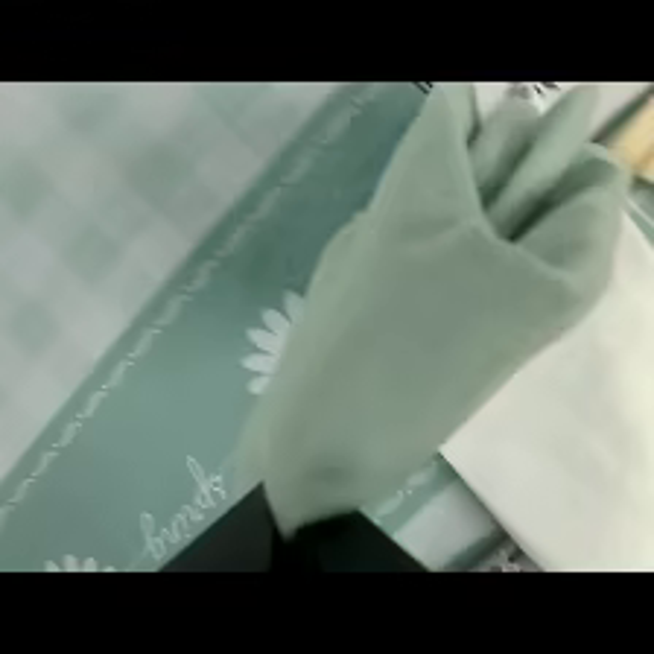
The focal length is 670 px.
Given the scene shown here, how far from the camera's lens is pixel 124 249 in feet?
1.77

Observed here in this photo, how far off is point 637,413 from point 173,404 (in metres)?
0.33

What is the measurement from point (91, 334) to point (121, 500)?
141 millimetres

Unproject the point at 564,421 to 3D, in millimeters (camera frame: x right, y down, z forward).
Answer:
(186, 39, 442)

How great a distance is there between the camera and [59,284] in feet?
1.82

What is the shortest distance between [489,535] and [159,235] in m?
0.34

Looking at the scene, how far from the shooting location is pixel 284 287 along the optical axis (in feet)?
1.66

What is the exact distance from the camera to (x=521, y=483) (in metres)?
0.46

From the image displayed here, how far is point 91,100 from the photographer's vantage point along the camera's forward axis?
1.725 ft

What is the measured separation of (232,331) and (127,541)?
0.20 m

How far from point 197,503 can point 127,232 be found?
0.23 meters

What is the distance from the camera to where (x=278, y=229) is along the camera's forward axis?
50.1 cm

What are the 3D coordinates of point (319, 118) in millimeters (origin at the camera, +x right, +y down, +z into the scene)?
(26, -179, 489)

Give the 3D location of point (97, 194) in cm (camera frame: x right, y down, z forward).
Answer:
(-14.9, -13.6, 53.6)

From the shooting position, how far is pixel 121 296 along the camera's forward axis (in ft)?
1.78

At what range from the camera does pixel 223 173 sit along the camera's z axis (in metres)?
0.51

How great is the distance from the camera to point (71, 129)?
533 mm

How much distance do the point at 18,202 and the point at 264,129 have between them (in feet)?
0.70
